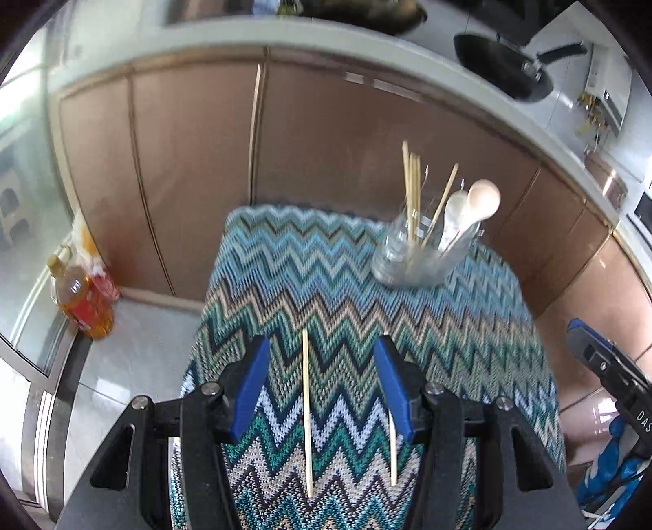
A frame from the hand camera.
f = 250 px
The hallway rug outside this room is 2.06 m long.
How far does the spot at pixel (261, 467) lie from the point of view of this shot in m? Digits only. 0.184
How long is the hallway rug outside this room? The hallway rug is 2.06 m long.
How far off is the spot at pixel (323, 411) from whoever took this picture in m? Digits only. 0.237
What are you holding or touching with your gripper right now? Nothing; the jaws are open and empty.
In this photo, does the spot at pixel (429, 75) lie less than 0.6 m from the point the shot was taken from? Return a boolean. True
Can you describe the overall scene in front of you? You are in what looks like a kitchen, facing a surface covered with a zigzag-patterned cloth in blue, teal, white and brown. Chopsticks lie on the cloth, and a holder with more chopsticks and white spoons stands near its far edge. Brown cabinets under a pale counter curve around behind it, with a pan on the counter and a bottle on the floor to the left.
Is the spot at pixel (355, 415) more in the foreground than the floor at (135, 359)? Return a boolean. True
